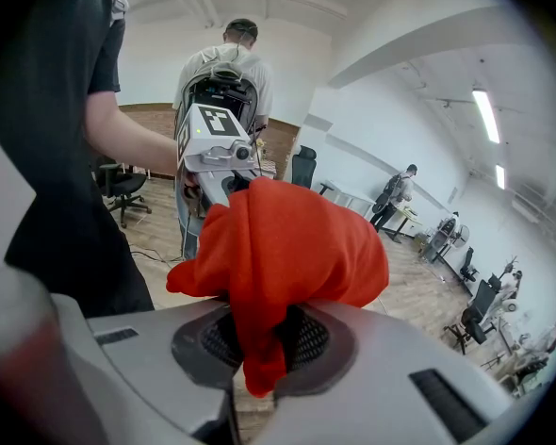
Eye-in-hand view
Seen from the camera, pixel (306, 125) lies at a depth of 79 inches.
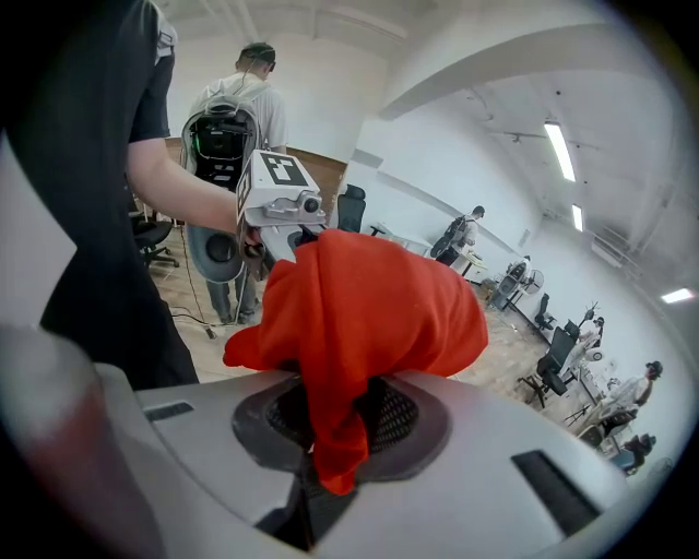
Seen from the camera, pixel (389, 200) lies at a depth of 99 inches.
